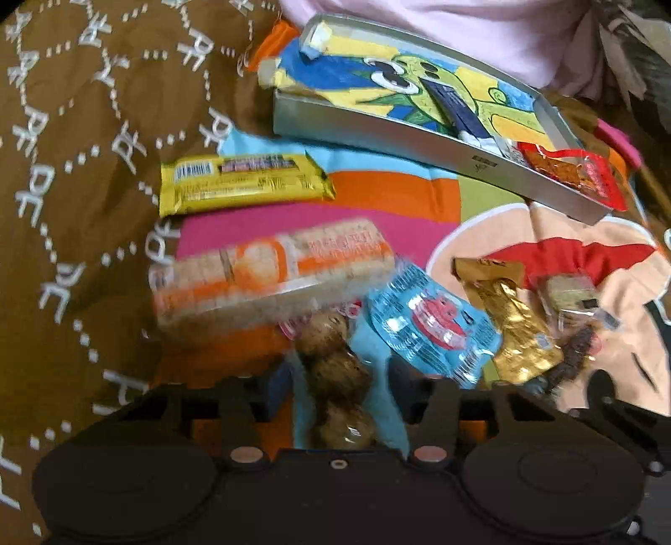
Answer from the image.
Prompt: To end up at the brown cloth at (110, 89), should the orange-and-white snack pack be nudged left or right? Answer in JSON.
Response: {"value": "left"}

Prompt: In this wrist-camera shot, is the metal tray at (299, 116) to the right or the left of the brown cloth at (110, 89)? Answer in JSON.
Response: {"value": "right"}

Prompt: The brown cloth at (110, 89) remains still. In the picture, must the orange-and-white snack pack travel down or up to get to it? Answer in JSON.
Response: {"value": "up"}

Prompt: in the photo, does the orange-and-white snack pack have to go down or up to get to the metal tray at (299, 116)? Answer in JSON.
Response: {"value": "up"}

Prompt: Is the 0.056 m opening of the gripper too small for the orange-and-white snack pack? Answer in JSON.
Response: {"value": false}

